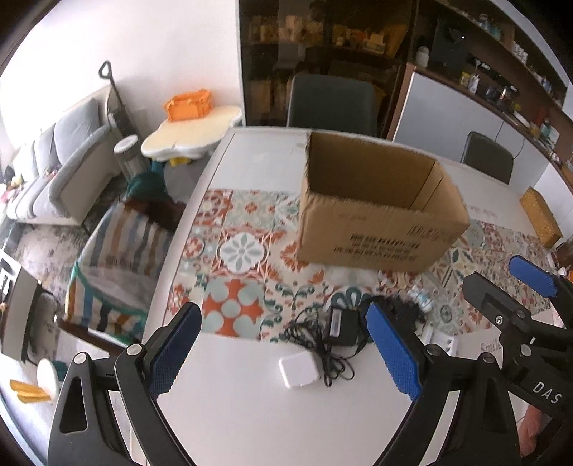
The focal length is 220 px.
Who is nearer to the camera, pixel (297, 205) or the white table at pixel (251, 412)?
The white table at pixel (251, 412).
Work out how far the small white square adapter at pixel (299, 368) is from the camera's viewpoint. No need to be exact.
About 240 millimetres.
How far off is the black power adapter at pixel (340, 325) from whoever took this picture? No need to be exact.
About 269 millimetres.
